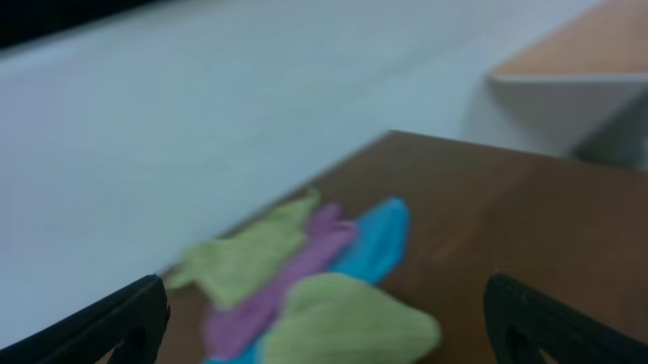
> Along the tool's pointing axis, how far past the tip is the purple cloth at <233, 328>?
16.9 centimeters.
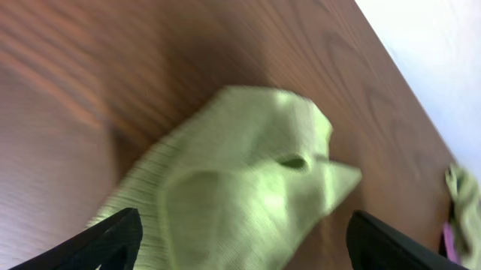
> Along the tool's pointing axis, how far past the tip is the cloth at <234, 186>?
11.8 centimeters.
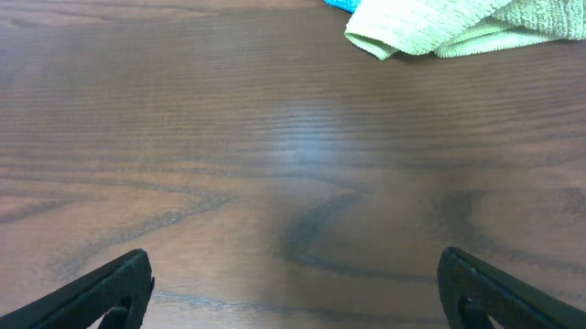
> Along the tool's pointing axis, how far past the tip is the cloth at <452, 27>?
16.1 centimeters.
